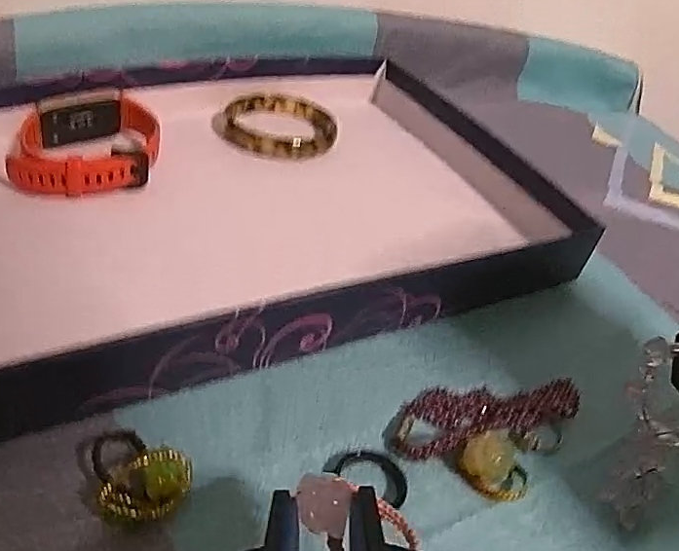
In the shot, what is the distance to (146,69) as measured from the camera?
0.291 metres

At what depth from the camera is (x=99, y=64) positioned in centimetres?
33.5

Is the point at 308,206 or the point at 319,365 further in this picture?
the point at 308,206

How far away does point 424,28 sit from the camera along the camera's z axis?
1.476 ft

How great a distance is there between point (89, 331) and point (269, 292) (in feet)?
0.219

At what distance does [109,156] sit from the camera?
0.234 m

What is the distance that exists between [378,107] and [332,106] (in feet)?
0.113

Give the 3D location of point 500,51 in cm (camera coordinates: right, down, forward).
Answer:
(14.3, -20.3, 49.6)

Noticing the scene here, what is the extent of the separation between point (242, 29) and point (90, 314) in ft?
0.839

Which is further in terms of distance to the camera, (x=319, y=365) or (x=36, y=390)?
(x=319, y=365)

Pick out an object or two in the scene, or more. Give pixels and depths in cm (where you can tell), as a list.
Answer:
- purple beaded bracelet (486, 409)
- black ring (369, 472)
- green bead ring (145, 482)
- orange watch (82, 146)
- pink bracelet (327, 506)
- dark blue tray (218, 350): 17.2 cm

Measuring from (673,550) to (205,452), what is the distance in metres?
0.159

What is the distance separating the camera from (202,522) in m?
0.145

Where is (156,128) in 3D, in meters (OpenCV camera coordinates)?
(-0.082, -0.068, 0.259)

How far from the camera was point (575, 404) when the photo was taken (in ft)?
0.655

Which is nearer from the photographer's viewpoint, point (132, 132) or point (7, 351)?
point (7, 351)

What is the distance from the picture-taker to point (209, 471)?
15.8cm

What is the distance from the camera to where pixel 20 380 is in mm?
136
